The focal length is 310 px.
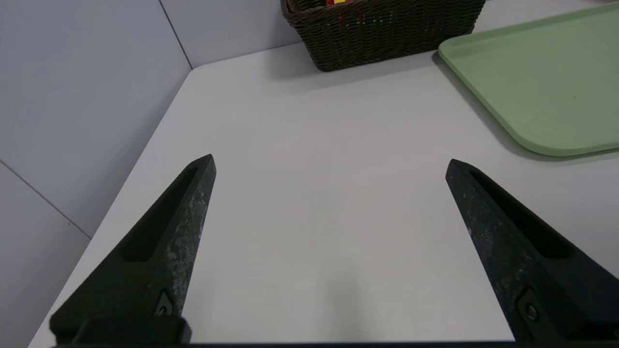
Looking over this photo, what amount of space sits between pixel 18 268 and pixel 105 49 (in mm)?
286

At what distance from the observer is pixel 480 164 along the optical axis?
0.274 m

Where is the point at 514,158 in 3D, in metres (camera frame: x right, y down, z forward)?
(0.180, -0.015, 0.270)

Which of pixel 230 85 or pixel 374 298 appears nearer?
pixel 374 298

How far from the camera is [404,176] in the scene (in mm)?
284

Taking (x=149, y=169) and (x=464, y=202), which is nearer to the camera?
(x=464, y=202)

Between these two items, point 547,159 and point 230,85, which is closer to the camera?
point 547,159

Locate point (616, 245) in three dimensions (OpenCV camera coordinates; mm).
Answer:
(198, 45, 199)

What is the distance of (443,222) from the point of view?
24.0cm

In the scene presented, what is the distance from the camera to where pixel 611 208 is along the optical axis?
218 mm

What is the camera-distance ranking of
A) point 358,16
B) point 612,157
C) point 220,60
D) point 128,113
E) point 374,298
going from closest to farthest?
point 374,298, point 612,157, point 358,16, point 128,113, point 220,60

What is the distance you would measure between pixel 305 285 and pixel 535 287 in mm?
171

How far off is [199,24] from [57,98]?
31.8cm

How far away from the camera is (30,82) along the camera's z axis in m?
0.316

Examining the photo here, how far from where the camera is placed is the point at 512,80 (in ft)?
1.162

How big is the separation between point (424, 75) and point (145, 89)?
1.366ft

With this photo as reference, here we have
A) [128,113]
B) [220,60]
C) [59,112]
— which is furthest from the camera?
[220,60]

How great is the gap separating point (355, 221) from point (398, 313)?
82mm

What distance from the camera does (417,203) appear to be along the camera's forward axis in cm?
25.8

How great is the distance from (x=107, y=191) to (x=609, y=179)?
0.512 m

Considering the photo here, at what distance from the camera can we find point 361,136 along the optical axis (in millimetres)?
342

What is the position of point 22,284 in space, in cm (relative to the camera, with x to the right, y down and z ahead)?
(-26.6, 10.0, 28.6)

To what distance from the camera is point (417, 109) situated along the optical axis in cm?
35.6
